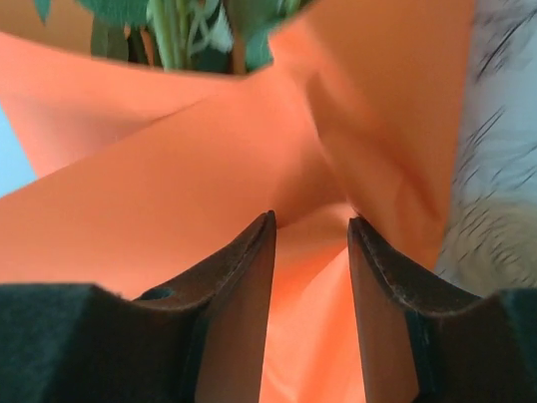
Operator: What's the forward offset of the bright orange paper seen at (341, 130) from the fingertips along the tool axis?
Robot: 0.009 m.
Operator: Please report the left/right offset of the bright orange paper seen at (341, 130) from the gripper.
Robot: Right by 0.010 m.
